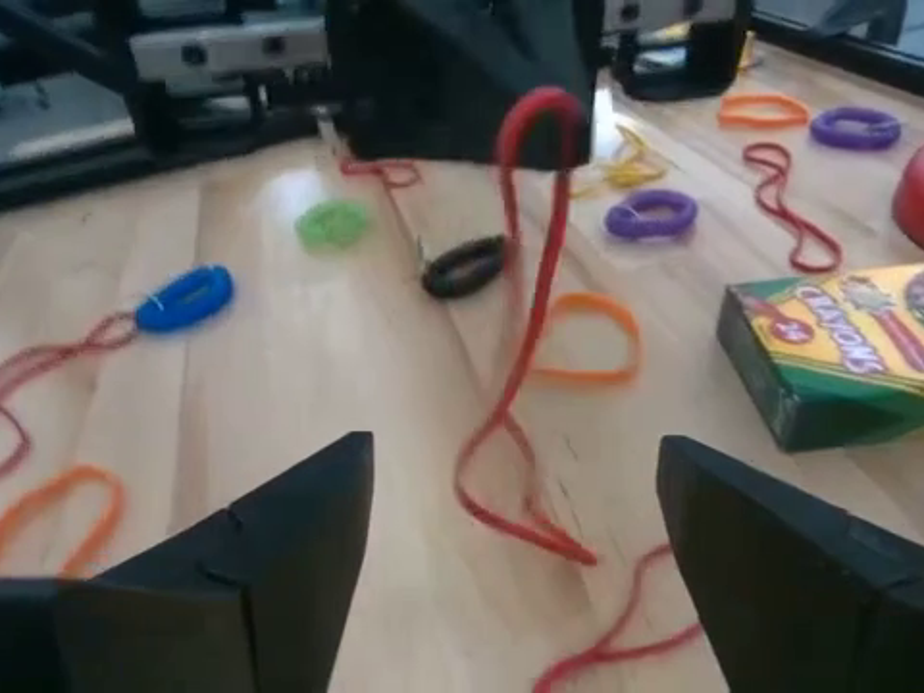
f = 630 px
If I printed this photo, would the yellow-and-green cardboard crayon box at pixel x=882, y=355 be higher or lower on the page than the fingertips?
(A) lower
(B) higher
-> B
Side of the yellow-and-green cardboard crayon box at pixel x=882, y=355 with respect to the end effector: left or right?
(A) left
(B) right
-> B
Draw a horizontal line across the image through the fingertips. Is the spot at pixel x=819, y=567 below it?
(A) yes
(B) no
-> A
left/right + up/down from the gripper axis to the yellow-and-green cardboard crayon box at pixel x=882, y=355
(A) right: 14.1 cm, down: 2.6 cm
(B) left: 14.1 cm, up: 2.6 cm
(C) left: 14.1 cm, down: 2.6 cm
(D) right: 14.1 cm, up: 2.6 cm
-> A
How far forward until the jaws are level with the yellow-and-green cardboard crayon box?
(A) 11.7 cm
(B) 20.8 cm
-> A
